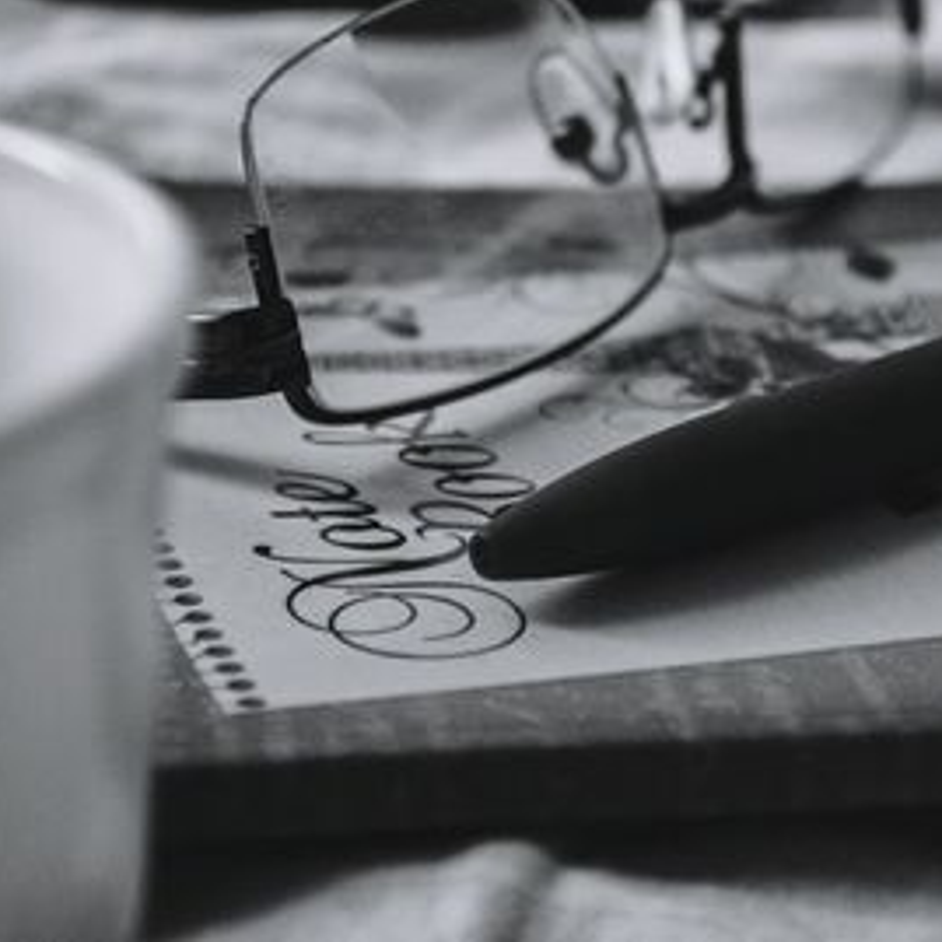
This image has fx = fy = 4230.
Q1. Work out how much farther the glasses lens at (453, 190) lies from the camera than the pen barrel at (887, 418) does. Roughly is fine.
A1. 7cm

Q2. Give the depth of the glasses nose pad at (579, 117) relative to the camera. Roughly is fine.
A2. 39cm

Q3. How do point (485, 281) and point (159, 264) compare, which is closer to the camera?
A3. Point (159, 264)

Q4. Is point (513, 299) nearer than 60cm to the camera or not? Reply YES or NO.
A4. YES

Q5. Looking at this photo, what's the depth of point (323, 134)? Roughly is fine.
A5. 36cm

